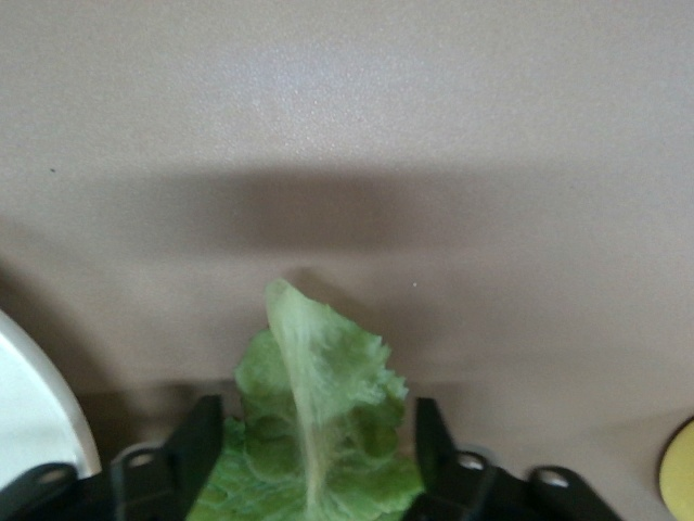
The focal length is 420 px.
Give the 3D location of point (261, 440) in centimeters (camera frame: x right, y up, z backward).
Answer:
(-3.2, -6.5, -15.3)

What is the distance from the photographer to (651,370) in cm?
16.3

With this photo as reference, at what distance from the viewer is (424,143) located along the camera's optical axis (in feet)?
0.464

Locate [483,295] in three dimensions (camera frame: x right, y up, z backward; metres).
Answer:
(0.049, -0.012, -0.154)

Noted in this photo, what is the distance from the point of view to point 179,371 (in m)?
0.157

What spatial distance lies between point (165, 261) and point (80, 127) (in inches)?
2.01

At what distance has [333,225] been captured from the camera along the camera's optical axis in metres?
0.147

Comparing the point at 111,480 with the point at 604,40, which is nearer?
the point at 111,480

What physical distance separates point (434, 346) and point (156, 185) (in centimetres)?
11.5

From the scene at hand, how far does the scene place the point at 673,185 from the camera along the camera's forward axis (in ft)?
0.482

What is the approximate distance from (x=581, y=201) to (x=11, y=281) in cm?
20.4

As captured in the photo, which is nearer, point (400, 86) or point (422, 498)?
point (422, 498)

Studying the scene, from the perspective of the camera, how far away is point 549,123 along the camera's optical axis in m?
0.141

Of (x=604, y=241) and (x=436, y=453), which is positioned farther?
(x=604, y=241)

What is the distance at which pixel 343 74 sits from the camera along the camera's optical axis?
0.446 feet

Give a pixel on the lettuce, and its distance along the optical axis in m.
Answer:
(315, 435), 0.140 m

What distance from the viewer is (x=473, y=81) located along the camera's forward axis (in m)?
0.137

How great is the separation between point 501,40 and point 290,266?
0.337ft
